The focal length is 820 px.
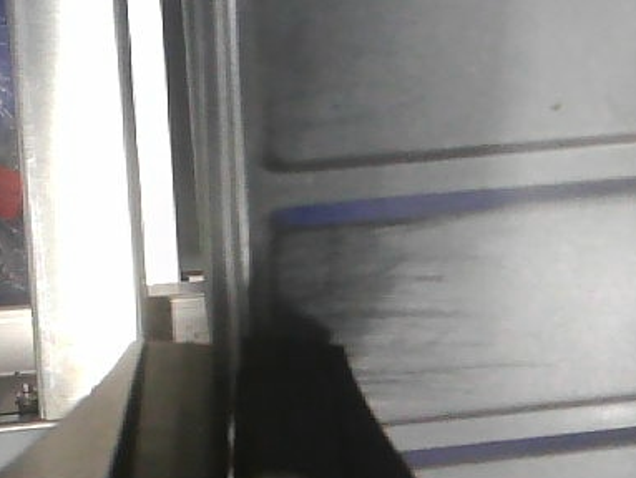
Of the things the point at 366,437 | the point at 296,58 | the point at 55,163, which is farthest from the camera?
the point at 55,163

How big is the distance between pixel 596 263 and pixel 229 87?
0.07m

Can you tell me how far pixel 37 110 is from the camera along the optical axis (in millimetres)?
266

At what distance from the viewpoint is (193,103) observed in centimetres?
12.3

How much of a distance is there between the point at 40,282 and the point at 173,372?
183 millimetres

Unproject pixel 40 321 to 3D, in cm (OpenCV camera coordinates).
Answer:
(-9.5, 2.8, 27.3)

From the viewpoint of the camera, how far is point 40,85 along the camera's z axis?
26.6 centimetres

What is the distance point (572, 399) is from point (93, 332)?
175 millimetres

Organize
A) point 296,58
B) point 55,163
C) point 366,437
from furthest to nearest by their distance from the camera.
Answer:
point 55,163 > point 296,58 > point 366,437

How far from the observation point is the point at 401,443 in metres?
0.14

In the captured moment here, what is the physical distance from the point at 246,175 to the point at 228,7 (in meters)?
0.03

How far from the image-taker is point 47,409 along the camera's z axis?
10.97 inches

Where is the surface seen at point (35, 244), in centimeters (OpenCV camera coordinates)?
(-9.6, 0.2, 27.1)

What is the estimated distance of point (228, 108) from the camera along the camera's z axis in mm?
119

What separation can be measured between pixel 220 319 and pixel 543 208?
5.6 centimetres

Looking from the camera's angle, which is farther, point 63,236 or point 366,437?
point 63,236

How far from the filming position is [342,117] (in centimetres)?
12.5

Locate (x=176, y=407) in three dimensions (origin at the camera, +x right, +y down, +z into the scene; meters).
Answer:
(-0.017, 0.020, 0.098)

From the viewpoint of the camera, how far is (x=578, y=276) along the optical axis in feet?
0.47

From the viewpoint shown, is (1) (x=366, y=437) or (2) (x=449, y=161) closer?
(1) (x=366, y=437)

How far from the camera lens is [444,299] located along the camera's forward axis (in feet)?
0.46

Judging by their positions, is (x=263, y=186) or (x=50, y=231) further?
(x=50, y=231)

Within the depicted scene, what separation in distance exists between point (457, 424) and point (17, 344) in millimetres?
224
